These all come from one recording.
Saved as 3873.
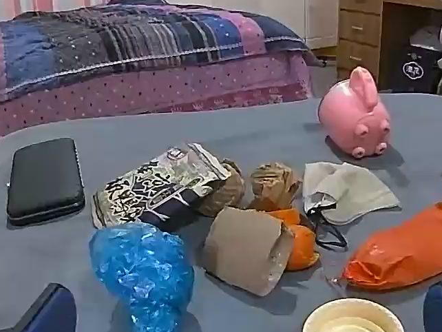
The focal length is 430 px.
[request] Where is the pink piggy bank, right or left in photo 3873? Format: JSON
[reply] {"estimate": "right"}
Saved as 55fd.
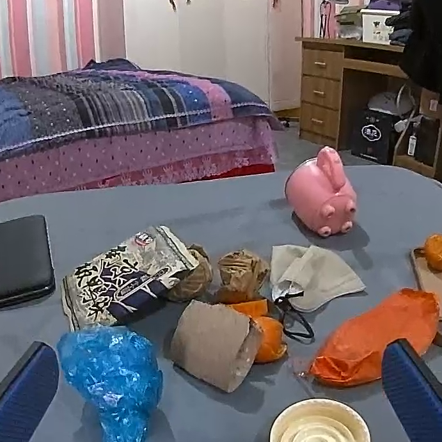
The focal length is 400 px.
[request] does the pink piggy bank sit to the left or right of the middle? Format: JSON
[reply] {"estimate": "right"}
